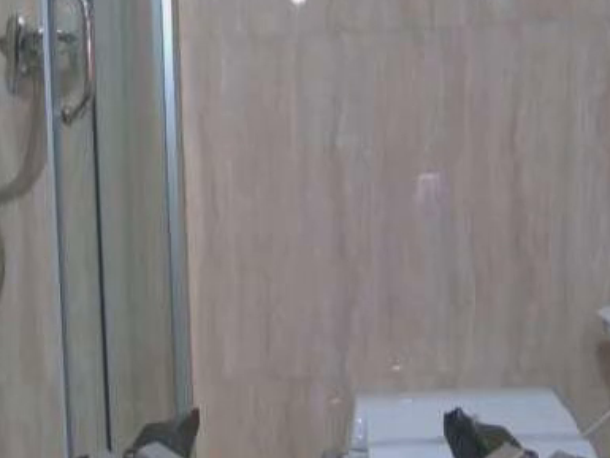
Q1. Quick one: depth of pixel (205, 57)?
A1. Approximately 116.5 centimetres

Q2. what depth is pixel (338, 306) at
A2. Approximately 116.2 centimetres

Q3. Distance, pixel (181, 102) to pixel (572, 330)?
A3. Approximately 95.8 centimetres

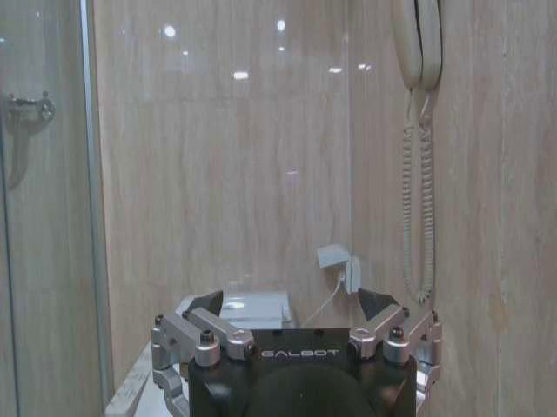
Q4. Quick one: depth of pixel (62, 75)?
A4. Approximately 106.1 centimetres

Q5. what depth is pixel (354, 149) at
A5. Approximately 109.2 centimetres

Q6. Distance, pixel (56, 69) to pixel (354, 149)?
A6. Approximately 113.8 centimetres

